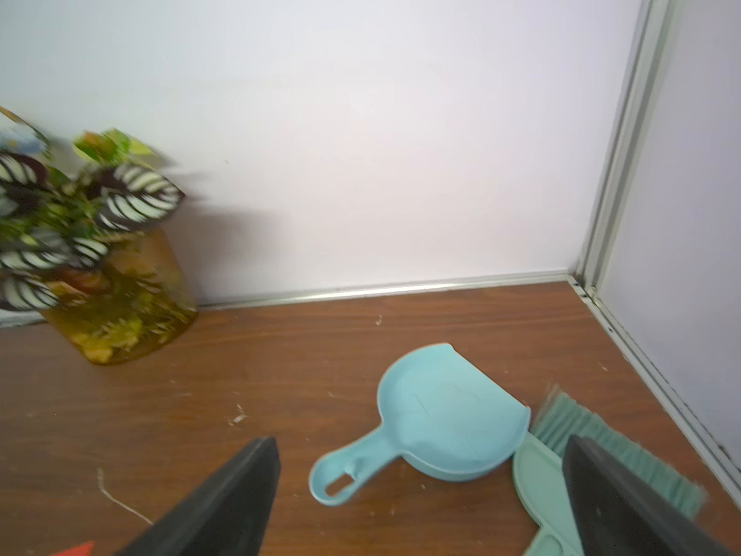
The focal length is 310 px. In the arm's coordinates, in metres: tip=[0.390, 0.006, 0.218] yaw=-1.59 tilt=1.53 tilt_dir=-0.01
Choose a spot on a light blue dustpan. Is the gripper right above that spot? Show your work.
Light blue dustpan: pixel (450, 413)
Where the gripper would land: below the picture
Error right in the picture ≈ 0.020 m
Error up in the picture ≈ 0.158 m
Picture right, in the arm's axes = (cos(yaw), sin(yaw)) = (cos(-1.59), sin(-1.59)) = (-0.019, -1.000)
Picture up, in the arm's axes = (-sin(yaw), cos(yaw)) = (1.000, -0.019)
Move = error right * picture right + error up * picture up = 0.020 * (-0.019, -1.000) + 0.158 * (1.000, -0.019) = (0.158, -0.023) m
Goal = tip + move = (0.390, 0.006) + (0.158, -0.023) = (0.548, -0.017) m
Distance to move = sqrt(0.158^2 + (-0.023)^2) = 0.160 m
Lined up (within 0.02 m)? 0.160 >= 0.02, so no
